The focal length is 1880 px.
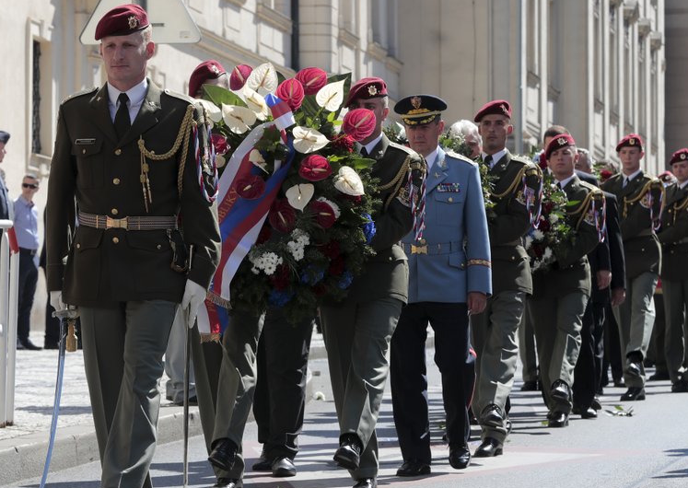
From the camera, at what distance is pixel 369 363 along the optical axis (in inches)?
357

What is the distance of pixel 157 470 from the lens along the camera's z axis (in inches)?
404

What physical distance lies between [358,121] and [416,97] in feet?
3.31

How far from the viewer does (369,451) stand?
9.04m

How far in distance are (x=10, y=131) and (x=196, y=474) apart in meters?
13.4

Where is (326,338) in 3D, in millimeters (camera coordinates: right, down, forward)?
(-87, 471, 9350)

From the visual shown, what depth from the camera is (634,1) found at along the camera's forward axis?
204ft

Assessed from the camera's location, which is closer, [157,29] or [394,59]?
[157,29]

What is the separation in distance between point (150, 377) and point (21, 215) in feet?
40.8

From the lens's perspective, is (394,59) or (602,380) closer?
(602,380)

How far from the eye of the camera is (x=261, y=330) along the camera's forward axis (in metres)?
9.42

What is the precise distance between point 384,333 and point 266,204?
851 mm

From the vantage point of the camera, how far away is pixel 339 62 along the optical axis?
35.6 metres

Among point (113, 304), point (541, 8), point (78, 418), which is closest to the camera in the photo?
point (113, 304)

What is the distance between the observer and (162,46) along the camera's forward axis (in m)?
26.4

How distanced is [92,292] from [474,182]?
3.31 m

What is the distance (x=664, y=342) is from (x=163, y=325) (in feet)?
38.4

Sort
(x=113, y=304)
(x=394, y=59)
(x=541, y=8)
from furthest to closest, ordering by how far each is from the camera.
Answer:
(x=541, y=8) → (x=394, y=59) → (x=113, y=304)

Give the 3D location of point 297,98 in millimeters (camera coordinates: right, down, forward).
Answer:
(-226, -716, 9206)

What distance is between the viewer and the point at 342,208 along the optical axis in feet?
29.7

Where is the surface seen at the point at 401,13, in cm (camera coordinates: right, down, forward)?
(137, -555, 4515)

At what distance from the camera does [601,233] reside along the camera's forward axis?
45.0ft

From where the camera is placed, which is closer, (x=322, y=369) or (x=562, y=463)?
(x=562, y=463)
